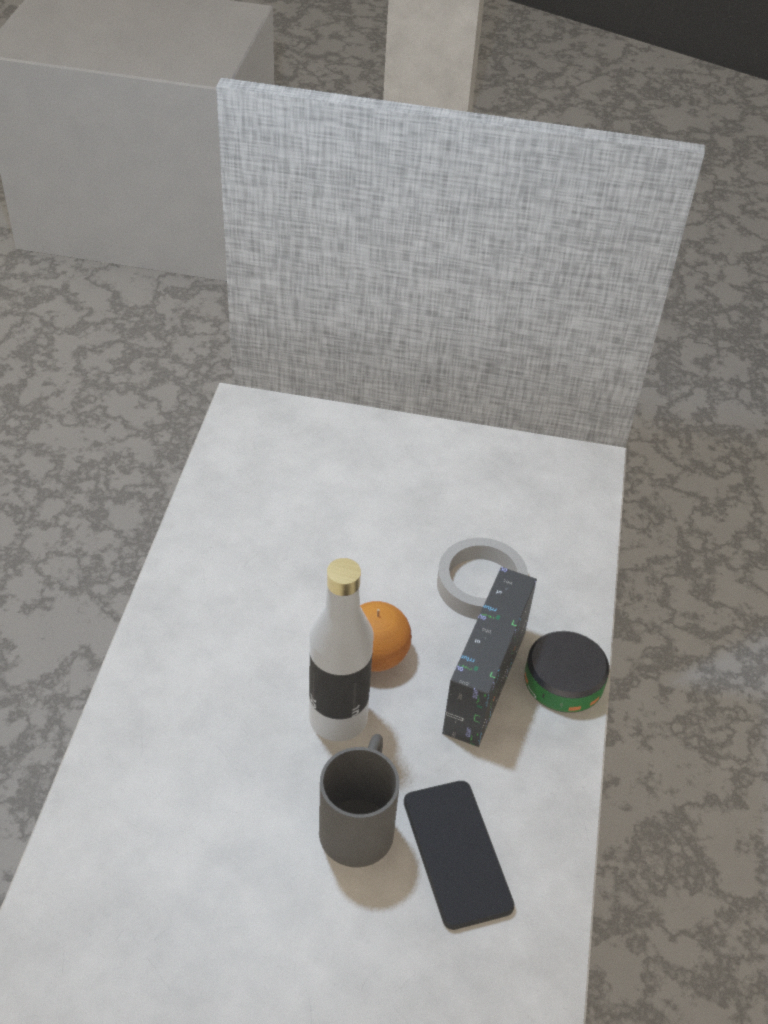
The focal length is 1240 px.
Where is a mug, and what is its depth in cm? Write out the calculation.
Location: (358, 793)
Endpoints: (359, 747), (359, 866)
Size in pixels = 866 - 747 = 119 px
Physical size ≈ 11.2 cm
Distance = focal length * physical size / size in pixels = 1240 * 11.2 / 119 = 116.7 cm
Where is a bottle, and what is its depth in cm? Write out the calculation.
Location: (340, 657)
Endpoints: (309, 649), (372, 649)
Size in pixels = 372 - 309 = 63 px
Physical size ≈ 5.9 cm
Distance = focal length * physical size / size in pixels = 1240 * 5.9 / 63 = 116.1 cm
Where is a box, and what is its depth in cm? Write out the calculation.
Location: (488, 656)
Endpoints: (454, 737), (521, 573)
Size in pixels = sqrt((521 - 454)^2 + (737 - 573)^2) = 177 px
Physical size ≈ 18.0 cm
Distance = focal length * physical size / size in pixels = 1240 * 18.0 / 177 = 126.1 cm
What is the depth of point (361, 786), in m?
1.18
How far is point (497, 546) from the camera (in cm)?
139.8
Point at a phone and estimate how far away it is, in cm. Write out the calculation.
Location: (458, 855)
Endpoints: (436, 786), (481, 922)
Size in pixels = sqrt((481 - 436)^2 + (922 - 786)^2) = 143 px
Physical size ≈ 13.9 cm
Distance = focal length * physical size / size in pixels = 1240 * 13.9 / 143 = 120.5 cm
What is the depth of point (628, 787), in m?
2.16
